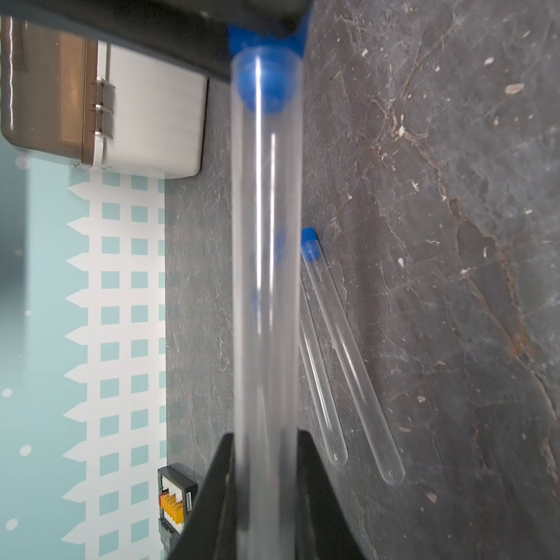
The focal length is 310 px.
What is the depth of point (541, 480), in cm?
12.7
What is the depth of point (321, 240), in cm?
23.5
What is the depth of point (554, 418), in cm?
12.4
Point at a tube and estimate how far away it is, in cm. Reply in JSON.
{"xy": [367, 405], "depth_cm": 19.8}
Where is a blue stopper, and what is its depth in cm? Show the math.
Location: (311, 253)
Edges: (306, 228), (312, 261)
Apparent size = √((312 - 306)² + (261 - 228)²) = 34 px
Actual size ≈ 2.4 cm
Depth = focal length × actual size / apparent size = 310 × 2.4 / 34 = 21.9 cm
